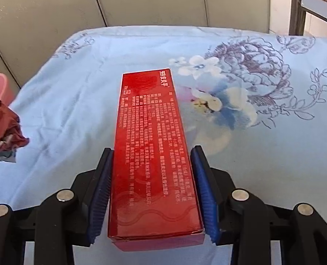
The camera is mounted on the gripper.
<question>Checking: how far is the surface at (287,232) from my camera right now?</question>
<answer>About 71mm from the camera.</answer>
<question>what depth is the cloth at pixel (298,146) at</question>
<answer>About 180mm.</answer>
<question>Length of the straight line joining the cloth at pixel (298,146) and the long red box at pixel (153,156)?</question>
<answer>I'd say 143mm.</answer>
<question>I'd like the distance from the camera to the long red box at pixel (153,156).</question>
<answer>It's roughly 116mm from the lens.</answer>
